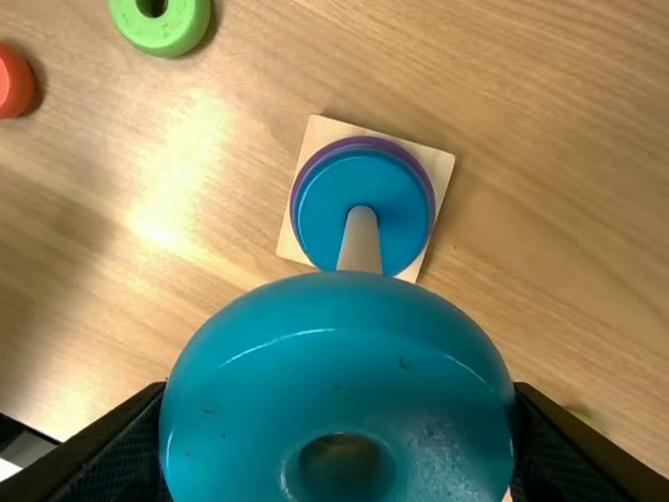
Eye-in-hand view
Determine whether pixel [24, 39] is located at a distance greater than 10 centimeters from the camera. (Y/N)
Y

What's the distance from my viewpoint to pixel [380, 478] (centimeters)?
8.7 centimeters

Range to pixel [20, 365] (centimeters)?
33.2 centimeters

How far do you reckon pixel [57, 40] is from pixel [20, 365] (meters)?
0.220 meters

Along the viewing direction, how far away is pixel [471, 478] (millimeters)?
83 millimeters

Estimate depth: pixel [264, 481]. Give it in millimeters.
83 millimeters

